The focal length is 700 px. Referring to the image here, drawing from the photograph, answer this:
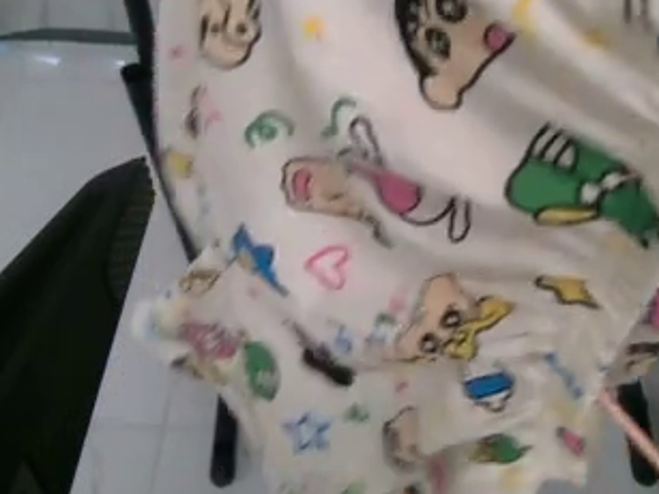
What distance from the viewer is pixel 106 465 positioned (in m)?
1.19

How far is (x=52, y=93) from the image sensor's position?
1.59 meters

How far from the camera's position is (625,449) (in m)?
1.19

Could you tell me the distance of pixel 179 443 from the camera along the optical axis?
3.956 feet

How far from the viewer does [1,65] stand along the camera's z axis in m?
1.63
